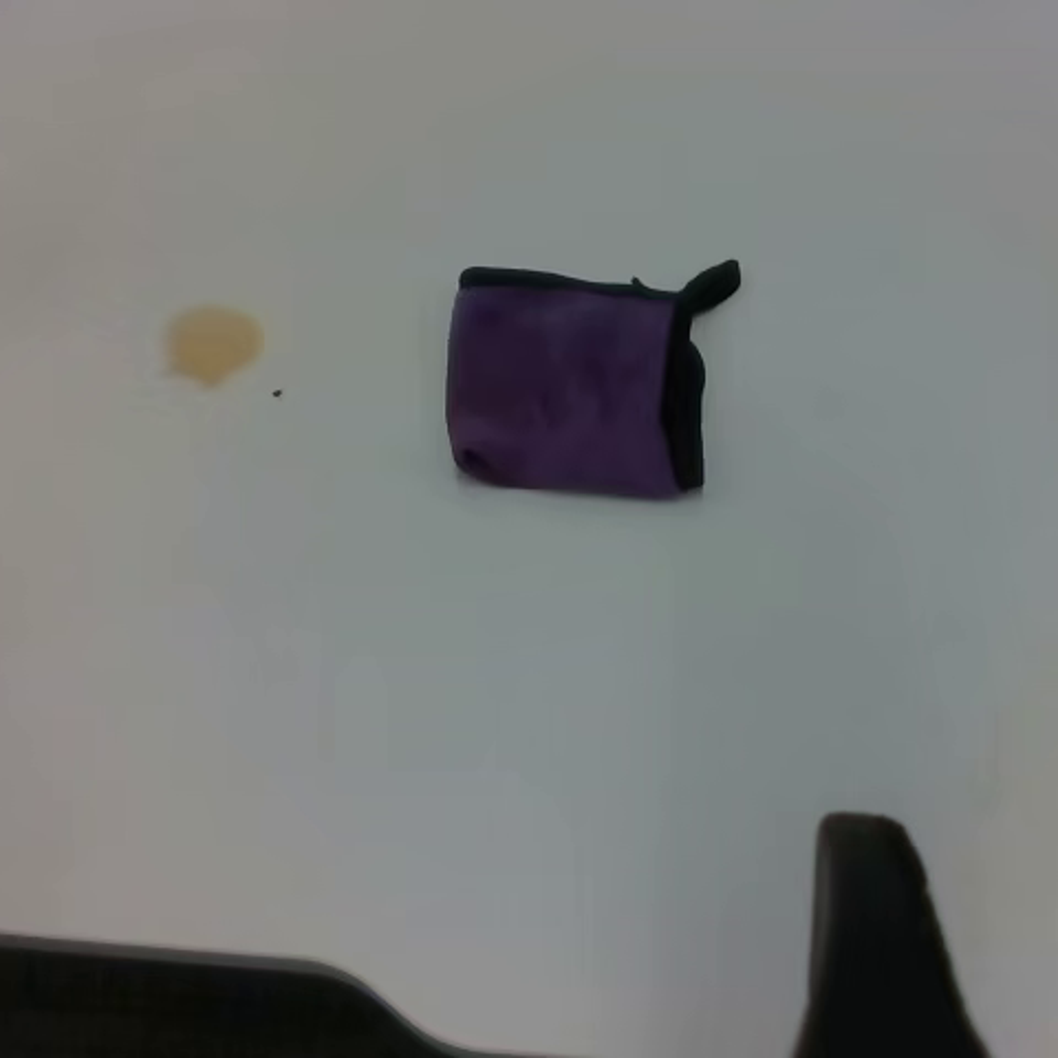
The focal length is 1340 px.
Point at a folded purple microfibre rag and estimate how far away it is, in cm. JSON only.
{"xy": [574, 386], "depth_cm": 57.1}
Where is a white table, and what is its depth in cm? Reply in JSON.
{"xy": [836, 638], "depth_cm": 53.6}
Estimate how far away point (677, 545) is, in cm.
55.6
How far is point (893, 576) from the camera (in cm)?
55.1
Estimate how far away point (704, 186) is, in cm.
66.1
